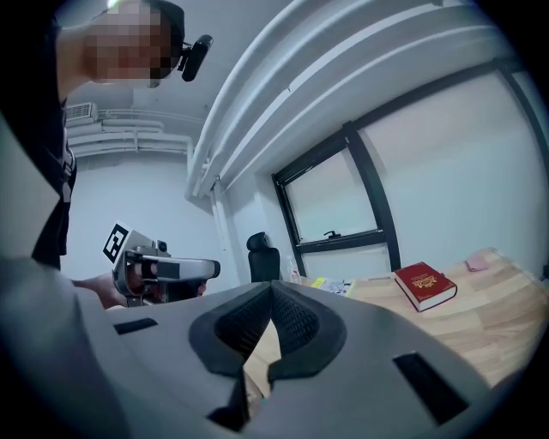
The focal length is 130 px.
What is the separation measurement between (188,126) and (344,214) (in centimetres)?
274.7

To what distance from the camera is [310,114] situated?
0.803 metres

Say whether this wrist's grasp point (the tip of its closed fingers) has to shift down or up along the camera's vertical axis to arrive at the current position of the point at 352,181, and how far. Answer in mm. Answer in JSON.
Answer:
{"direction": "up", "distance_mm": 352}

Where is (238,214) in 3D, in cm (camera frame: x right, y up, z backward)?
(-46.1, 2.7, -171.4)

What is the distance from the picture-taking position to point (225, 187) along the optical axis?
1.886 metres

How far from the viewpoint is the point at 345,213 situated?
104.2 cm

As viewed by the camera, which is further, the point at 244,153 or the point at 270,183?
the point at 270,183

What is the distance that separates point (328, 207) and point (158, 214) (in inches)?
81.67

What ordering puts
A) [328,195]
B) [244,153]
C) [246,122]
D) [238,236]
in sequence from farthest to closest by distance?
[238,236]
[244,153]
[328,195]
[246,122]

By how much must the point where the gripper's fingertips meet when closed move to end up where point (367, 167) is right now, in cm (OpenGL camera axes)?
(70.8, 41.4, -67.8)

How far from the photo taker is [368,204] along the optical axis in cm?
88.8

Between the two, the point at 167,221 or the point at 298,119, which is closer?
the point at 298,119

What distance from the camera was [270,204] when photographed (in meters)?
1.388

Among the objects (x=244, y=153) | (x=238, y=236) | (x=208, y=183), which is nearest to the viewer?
(x=244, y=153)

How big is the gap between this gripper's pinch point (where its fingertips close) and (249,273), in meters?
1.673

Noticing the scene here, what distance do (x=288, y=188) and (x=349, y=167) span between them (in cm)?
69.0

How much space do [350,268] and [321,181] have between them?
868 millimetres

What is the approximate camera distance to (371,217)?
2.903 ft

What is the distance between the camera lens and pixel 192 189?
5.232ft

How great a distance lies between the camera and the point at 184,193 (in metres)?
1.711

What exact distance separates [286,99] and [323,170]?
2.252 feet

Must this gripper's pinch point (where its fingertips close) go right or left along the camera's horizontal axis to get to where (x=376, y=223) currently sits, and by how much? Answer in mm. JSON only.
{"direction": "right", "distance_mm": 833}

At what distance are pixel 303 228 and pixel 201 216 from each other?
145.9cm

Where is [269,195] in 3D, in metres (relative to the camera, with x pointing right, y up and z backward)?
(-0.025, 0.242, -1.416)

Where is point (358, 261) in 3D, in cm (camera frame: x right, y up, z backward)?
(76.0, -39.2, -98.0)

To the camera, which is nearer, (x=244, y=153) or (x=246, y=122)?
(x=246, y=122)

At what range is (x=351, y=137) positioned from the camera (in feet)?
2.706
